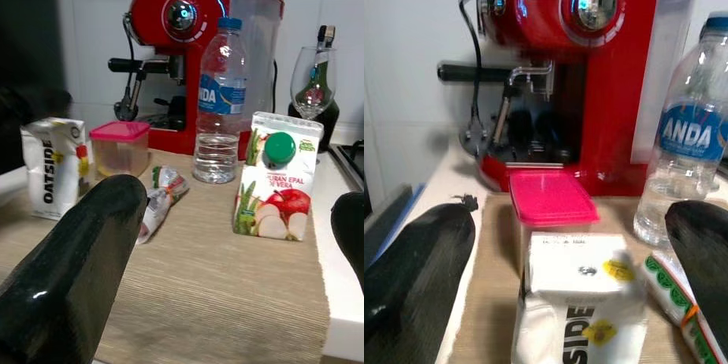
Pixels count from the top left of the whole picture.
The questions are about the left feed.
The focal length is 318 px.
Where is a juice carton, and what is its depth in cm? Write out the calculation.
Position in the image: (276, 179)
Edges: (266, 237), (288, 116)
Apparent size = √((288 − 266)² + (237 − 116)²) = 123 px
True size ≈ 11.7 cm
Distance = focal length × true size ÷ apparent size = 318 × 11.7 ÷ 123 = 30.2 cm
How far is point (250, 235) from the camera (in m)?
0.308
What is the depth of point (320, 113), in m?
0.595
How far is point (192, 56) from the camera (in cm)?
52.5
